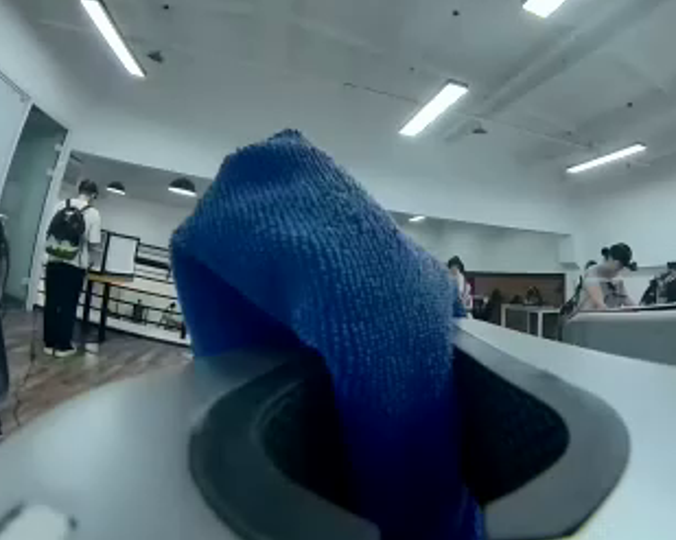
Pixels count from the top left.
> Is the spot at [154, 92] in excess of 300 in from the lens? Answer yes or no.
no
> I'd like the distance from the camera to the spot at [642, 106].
~2.662 m
